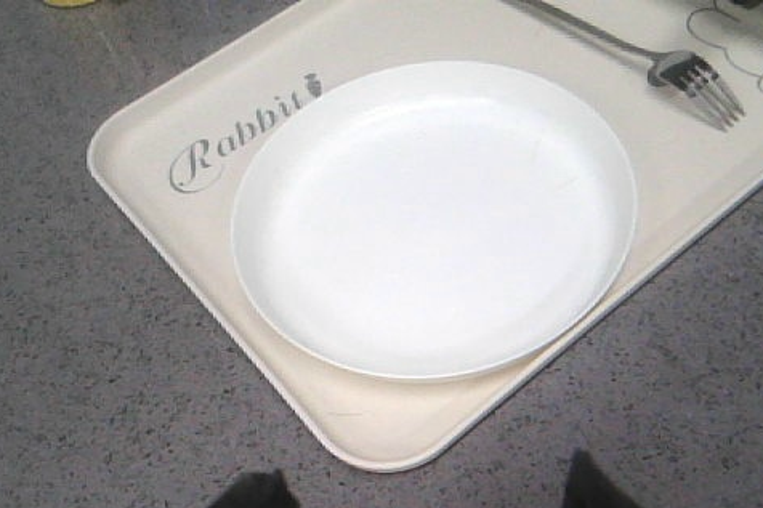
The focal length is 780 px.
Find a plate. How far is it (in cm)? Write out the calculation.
Position in the image: (431, 223)
Edge pixels: (231, 220), (633, 220)
Size in pixels = 633 - 231 = 402 px
True size ~ 18.3 cm
Depth = focal length * true size / size in pixels = 780 * 18.3 / 402 = 35.5 cm
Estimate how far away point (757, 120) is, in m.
0.38
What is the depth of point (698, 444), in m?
0.30
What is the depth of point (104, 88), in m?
0.46
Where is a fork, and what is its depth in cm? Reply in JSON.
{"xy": [680, 71], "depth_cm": 40.0}
